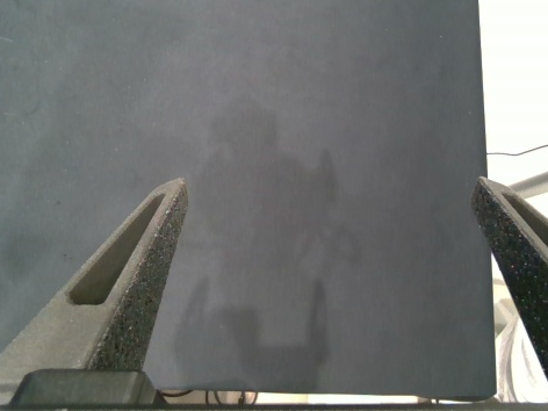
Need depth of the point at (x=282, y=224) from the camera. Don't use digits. thirty-five centimetres
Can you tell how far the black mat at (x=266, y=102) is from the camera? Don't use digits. thirty-seven centimetres
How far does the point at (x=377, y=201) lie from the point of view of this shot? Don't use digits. thirty-seven centimetres
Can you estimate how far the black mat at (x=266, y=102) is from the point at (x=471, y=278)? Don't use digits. twenty-seven centimetres
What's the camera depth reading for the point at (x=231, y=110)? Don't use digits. thirty-seven centimetres
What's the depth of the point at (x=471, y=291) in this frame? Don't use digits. thirty-six centimetres
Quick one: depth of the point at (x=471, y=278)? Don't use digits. thirty-seven centimetres
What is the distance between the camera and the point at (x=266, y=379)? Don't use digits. thirty-two centimetres
